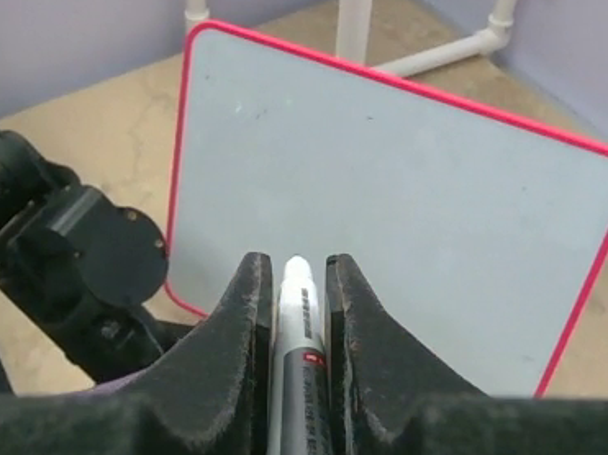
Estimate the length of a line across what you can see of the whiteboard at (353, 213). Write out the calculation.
True size ≈ 34.1 cm
Opposite edges: (175, 157), (588, 287)
Apparent size = sqrt((588 - 175)^2 + (287 - 157)^2) = 433 px
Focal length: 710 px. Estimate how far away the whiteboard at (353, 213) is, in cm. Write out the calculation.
Distance = focal length * true size / apparent size = 710 * 34.1 / 433 = 55.9 cm
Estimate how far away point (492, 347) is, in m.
0.549
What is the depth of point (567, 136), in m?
0.465
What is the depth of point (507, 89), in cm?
93.6
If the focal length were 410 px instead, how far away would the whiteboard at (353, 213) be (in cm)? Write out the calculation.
Distance = focal length * true size / apparent size = 410 * 34.1 / 433 = 32.3 cm
